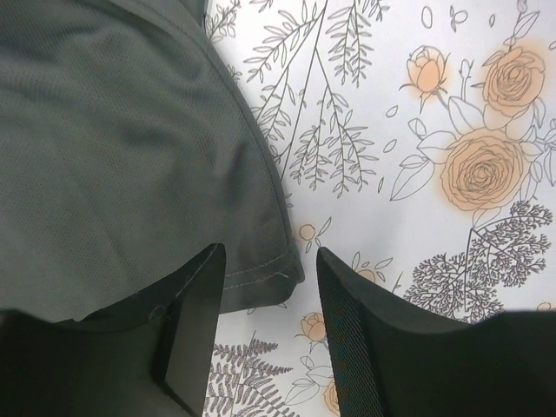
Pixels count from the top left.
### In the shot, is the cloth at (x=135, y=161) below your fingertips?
No.

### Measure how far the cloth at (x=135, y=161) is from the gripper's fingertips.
Straight-line range from the fingertips to the cloth at (x=135, y=161): 7.7 cm.

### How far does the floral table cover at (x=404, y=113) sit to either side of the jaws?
I need to move sideways to line up with the floral table cover at (x=404, y=113), and the move is 6.2 cm to the right.

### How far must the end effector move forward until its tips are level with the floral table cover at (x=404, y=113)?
For the fingertips to be even with the floral table cover at (x=404, y=113), the arm must advance 5.1 cm.

